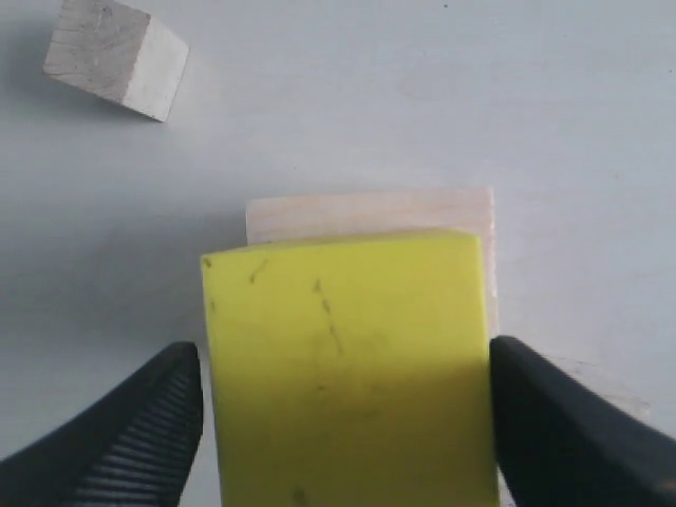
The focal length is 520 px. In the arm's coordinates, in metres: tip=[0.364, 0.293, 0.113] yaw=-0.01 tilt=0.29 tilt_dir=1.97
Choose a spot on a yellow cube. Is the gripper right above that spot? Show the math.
Yellow cube: pixel (349, 343)
Going straight down, the gripper lands at: (343, 379)
Error right in the picture: about 0.002 m
Error up in the picture: about 0.011 m
Picture right, in the arm's axes = (cos(yaw), sin(yaw)) = (cos(-0.01), sin(-0.01)) = (1.000, -0.010)
Picture up, in the arm's axes = (-sin(yaw), cos(yaw)) = (0.010, 1.000)
Move = error right * picture right + error up * picture up = 0.002 * (1.000, -0.010) + 0.011 * (0.010, 1.000) = (0.002, 0.011) m
New position = tip + move = (0.364, 0.293) + (0.002, 0.011) = (0.366, 0.304) m
Length of the move = sqrt(0.002^2 + 0.011^2) = 0.011 m
Lined up (within 0.02 m)? 0.011 < 0.02, so yes
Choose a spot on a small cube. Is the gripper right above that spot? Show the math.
Small cube: pixel (111, 50)
Going straight down, the gripper lands at: (343, 379)
Error right in the picture: about -0.105 m
Error up in the picture: about 0.097 m
Picture right, in the arm's axes = (cos(yaw), sin(yaw)) = (cos(-0.01), sin(-0.01)) = (1.000, -0.010)
Picture up, in the arm's axes = (-sin(yaw), cos(yaw)) = (0.010, 1.000)
Move = error right * picture right + error up * picture up = -0.105 * (1.000, -0.010) + 0.097 * (0.010, 1.000) = (-0.104, 0.098) m
New position = tip + move = (0.364, 0.293) + (-0.104, 0.098) = (0.260, 0.391) m
Length of the move = sqrt((-0.104)^2 + 0.098^2) = 0.143 m
Lined up (within 0.02 m)? 0.143 >= 0.02, so no
